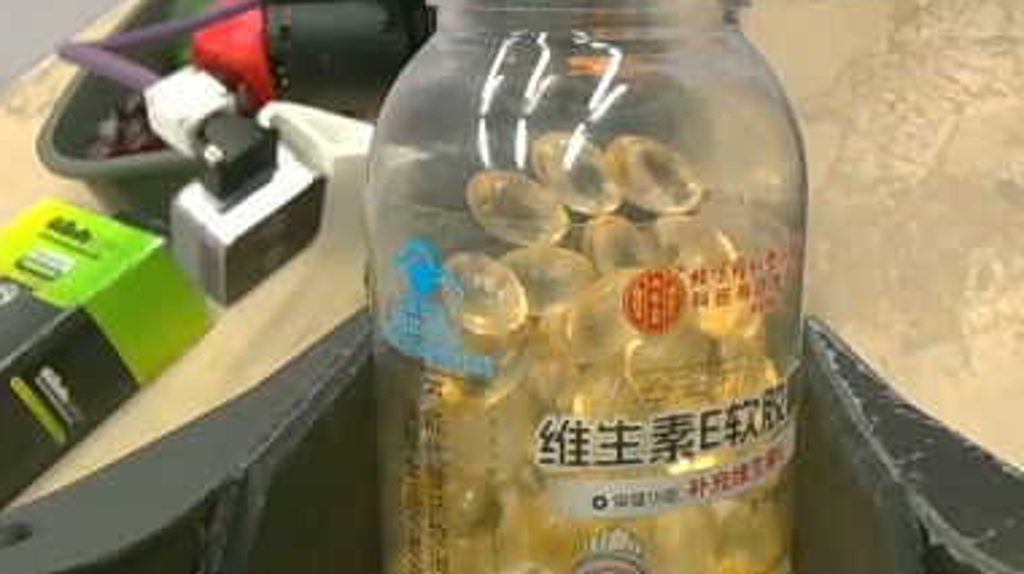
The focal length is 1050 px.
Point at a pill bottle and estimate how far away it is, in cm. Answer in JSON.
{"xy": [586, 173], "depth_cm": 10.5}
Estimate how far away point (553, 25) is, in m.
0.108
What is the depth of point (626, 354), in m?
0.106
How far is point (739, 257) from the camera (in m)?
0.109
